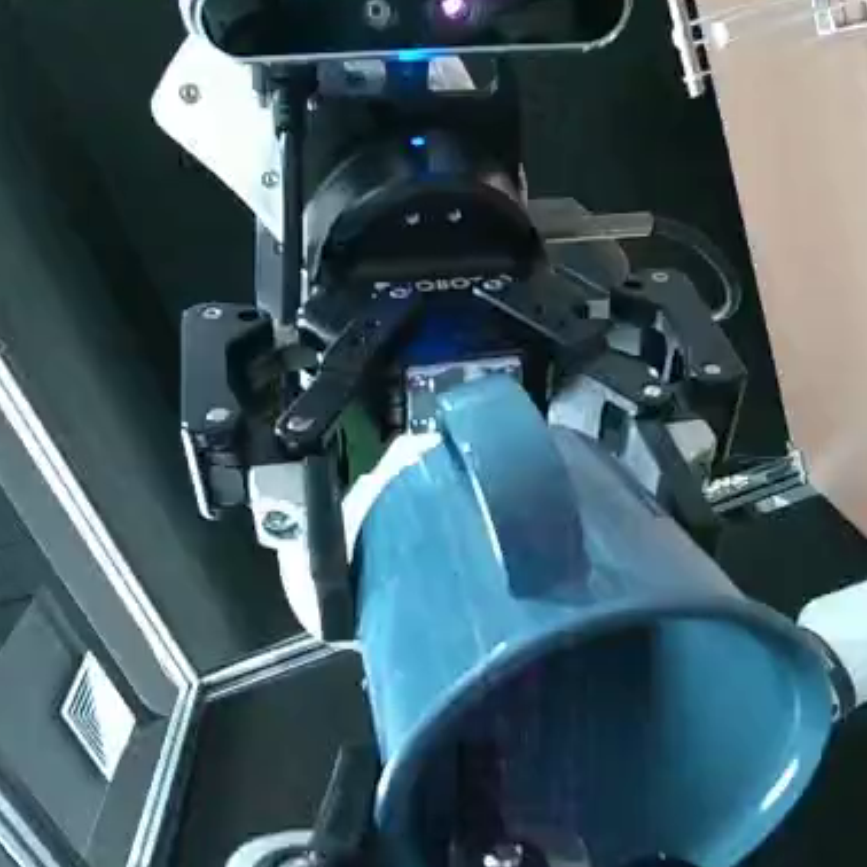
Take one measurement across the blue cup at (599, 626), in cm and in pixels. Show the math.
Actual size ≈ 6.3 cm
Opposite edges: (366, 671), (745, 598)
Size in the image = √((745 − 366)² + (671 − 598)²) = 386 px
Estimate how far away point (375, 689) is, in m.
0.147
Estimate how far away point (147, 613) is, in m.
1.474
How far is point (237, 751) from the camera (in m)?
1.384
